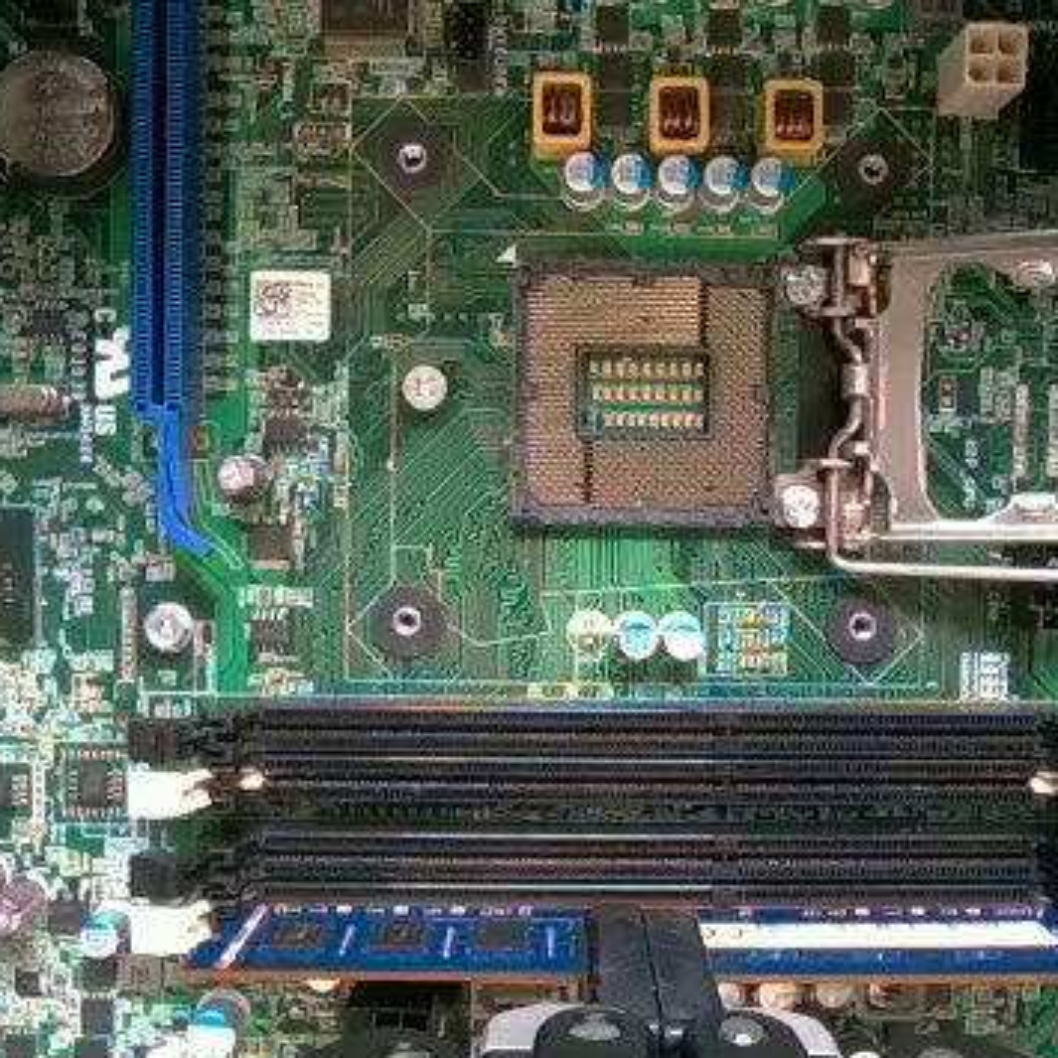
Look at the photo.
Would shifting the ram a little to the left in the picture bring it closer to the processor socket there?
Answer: no
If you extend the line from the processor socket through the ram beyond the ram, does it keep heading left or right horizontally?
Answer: left
